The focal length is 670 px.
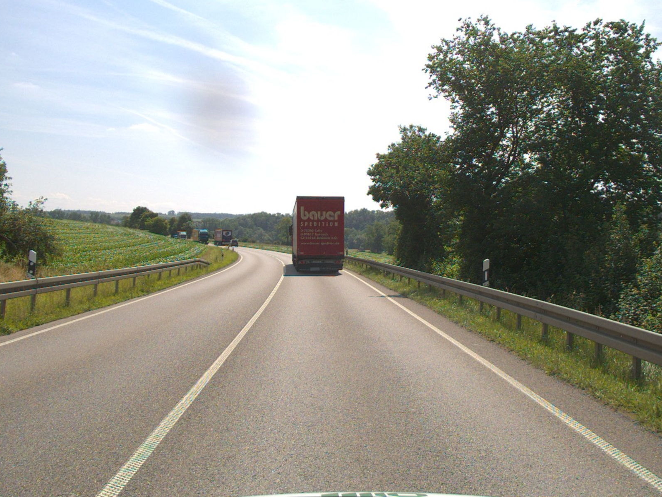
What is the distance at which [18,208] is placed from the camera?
37.4 m

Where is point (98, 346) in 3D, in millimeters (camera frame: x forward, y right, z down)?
(10114, -3499, 1399)

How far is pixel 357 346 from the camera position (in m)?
10.2

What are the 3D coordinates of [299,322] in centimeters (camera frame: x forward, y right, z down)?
(1348, -63, 141)

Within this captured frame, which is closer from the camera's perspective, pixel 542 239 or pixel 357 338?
pixel 357 338

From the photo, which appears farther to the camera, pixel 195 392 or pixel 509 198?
pixel 509 198

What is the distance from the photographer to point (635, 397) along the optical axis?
6.55 metres

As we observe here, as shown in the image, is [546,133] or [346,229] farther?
[346,229]

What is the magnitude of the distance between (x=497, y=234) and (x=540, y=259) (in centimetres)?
251

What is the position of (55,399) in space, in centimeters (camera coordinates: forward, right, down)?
(666, -273, 143)

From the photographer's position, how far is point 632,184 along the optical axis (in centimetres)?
2149

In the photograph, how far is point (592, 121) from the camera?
854 inches

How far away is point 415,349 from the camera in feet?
33.0

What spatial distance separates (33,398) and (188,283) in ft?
64.5

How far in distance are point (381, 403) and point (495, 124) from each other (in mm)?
21019

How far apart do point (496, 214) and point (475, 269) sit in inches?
117

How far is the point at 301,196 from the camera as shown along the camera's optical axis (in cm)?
3460

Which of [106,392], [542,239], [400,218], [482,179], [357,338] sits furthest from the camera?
[400,218]

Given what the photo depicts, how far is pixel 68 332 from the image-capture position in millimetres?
11810

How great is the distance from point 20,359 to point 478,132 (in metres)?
17.2

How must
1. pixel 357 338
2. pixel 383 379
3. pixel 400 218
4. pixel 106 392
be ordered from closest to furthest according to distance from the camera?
1. pixel 106 392
2. pixel 383 379
3. pixel 357 338
4. pixel 400 218

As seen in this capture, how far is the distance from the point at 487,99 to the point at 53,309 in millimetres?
14906

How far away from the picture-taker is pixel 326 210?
34.8 metres
